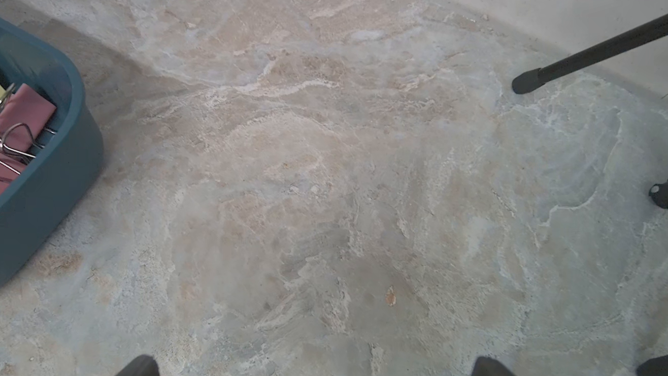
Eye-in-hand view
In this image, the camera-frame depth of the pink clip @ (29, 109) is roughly 25cm.
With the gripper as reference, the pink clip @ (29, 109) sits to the left.
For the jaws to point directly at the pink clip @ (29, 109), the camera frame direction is up.
